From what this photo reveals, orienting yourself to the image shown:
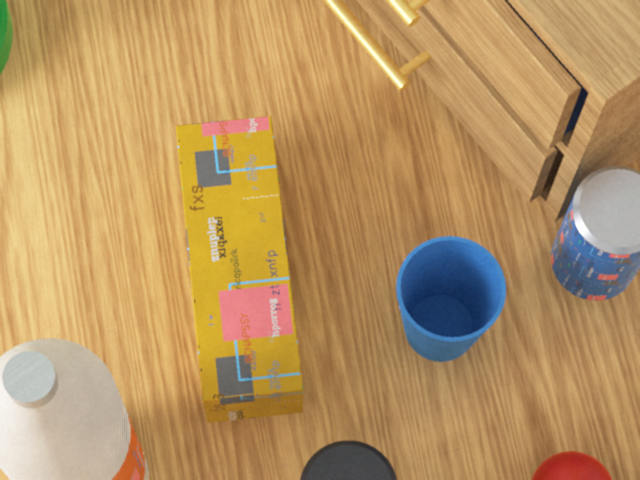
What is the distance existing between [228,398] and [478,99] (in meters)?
0.287

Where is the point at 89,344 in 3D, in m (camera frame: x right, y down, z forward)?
(-0.173, 0.078, 1.341)

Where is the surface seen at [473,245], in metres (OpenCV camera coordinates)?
(0.108, 0.004, 1.263)

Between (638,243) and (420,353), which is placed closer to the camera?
(638,243)

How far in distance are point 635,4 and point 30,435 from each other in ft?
1.572

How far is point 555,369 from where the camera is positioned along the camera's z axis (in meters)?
1.339

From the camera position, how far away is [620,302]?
1.356 metres

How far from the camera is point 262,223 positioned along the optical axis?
129.7 centimetres

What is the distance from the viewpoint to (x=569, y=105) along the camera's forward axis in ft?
3.904

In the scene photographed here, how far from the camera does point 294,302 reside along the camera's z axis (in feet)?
4.440

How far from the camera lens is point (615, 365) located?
4.399 ft

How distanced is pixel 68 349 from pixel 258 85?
39.1cm

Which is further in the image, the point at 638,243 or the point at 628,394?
the point at 628,394

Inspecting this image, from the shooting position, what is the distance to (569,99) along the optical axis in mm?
1176

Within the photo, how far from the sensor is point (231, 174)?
1.309 meters

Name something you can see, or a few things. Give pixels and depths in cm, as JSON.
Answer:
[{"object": "cup", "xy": [449, 296], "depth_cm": 135.2}, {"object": "can", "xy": [600, 235], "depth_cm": 124.4}]

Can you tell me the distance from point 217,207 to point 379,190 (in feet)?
0.481
